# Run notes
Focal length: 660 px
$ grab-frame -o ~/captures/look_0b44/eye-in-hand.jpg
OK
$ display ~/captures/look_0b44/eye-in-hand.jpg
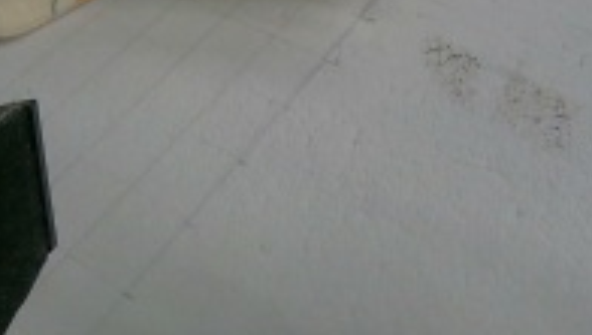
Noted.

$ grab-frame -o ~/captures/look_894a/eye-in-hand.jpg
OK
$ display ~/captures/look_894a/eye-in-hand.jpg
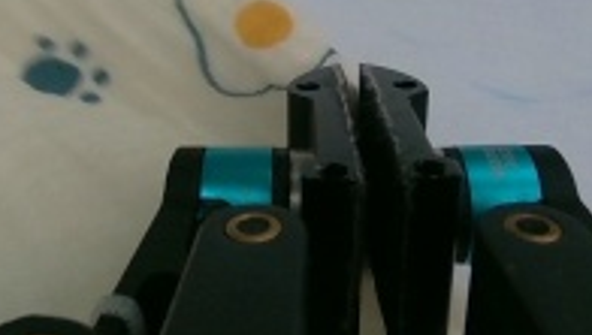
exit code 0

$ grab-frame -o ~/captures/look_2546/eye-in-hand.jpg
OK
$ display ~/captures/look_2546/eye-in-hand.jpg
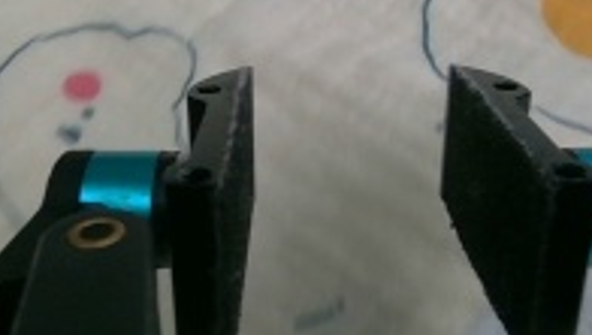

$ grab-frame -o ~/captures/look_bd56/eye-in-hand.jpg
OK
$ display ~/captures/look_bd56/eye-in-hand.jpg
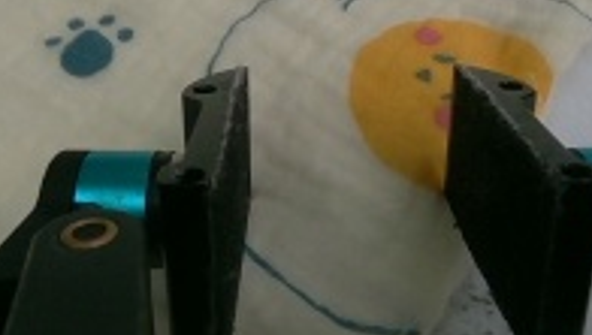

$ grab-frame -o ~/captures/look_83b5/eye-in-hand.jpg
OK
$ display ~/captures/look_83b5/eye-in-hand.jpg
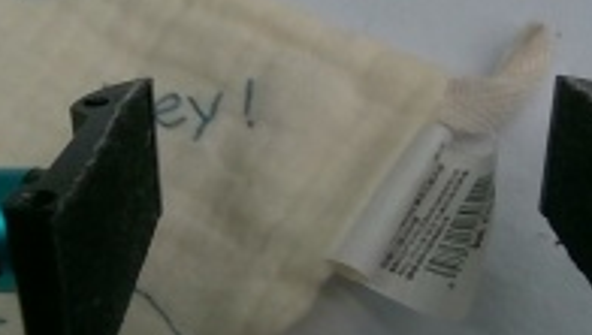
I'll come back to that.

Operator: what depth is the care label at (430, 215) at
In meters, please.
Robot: 0.115 metres
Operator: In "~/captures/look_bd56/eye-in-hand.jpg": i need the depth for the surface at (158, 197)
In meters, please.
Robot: 0.077 metres
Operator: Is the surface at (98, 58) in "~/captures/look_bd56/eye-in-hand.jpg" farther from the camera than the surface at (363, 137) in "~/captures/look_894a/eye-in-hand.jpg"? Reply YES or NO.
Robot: YES
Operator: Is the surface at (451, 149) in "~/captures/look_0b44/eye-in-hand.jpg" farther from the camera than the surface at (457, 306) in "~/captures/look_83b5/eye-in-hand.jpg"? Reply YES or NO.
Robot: YES
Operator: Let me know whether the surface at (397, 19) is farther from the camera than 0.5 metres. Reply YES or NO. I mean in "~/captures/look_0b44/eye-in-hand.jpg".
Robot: NO
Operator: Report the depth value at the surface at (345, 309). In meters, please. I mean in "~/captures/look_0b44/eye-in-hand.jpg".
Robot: 0.163 metres
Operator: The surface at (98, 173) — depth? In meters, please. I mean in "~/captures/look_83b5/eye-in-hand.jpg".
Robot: 0.077 metres
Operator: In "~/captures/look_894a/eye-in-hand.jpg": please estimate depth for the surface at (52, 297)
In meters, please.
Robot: 0.094 metres
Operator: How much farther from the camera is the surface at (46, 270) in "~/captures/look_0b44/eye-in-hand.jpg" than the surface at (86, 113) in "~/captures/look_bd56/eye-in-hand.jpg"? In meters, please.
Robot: 0.050 metres
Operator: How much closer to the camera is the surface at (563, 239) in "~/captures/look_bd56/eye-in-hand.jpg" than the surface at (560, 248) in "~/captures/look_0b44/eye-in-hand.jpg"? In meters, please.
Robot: 0.102 metres
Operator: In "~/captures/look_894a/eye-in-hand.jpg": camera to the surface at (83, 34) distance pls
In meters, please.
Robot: 0.110 metres
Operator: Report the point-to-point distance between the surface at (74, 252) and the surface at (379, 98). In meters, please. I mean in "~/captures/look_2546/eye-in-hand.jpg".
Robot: 0.089 metres
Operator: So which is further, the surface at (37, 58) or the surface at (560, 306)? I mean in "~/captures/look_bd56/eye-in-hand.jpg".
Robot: The surface at (37, 58)
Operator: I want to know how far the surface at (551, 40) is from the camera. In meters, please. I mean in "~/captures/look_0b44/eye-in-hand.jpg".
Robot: 0.214 metres
